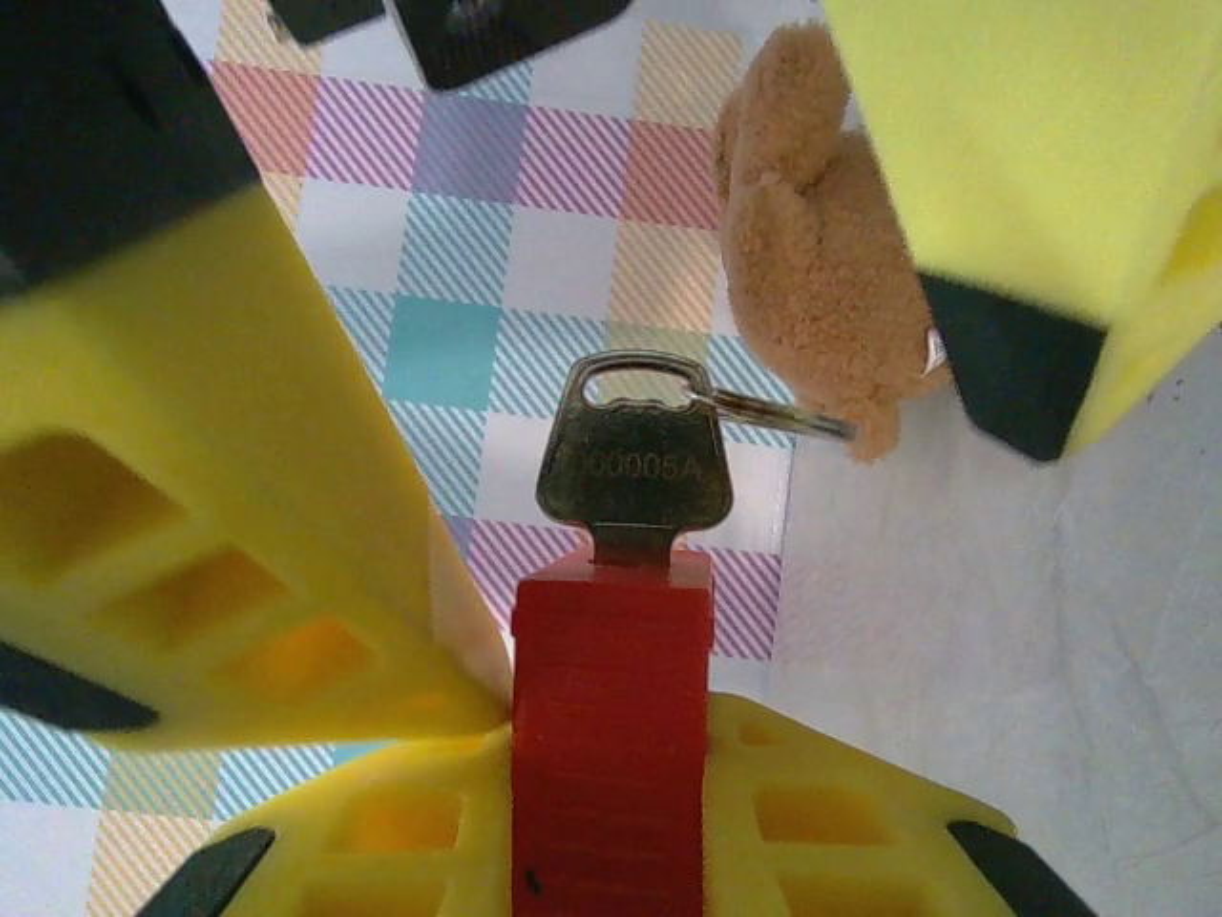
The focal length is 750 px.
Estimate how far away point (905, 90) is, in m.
0.07
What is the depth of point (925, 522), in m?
0.38
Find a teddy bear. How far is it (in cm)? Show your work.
Pixel: (829, 306)
Opposite edges: (745, 75), (883, 456)
Size in pixels = √((883 − 745)² + (456 − 75)²) = 405 px
Actual size ≈ 18.4 cm
Depth = focal length × actual size ÷ size in pixels = 750 × 18.4 ÷ 405 = 34.1 cm
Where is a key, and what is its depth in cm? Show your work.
Pixel: (634, 472)
Opposite edges: (545, 458), (724, 458)
Size in pixels = 724 − 545 = 179 px
Actual size ≈ 2.2 cm
Depth = focal length × actual size ÷ size in pixels = 750 × 2.2 ÷ 179 = 9.2 cm
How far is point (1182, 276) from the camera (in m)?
0.06
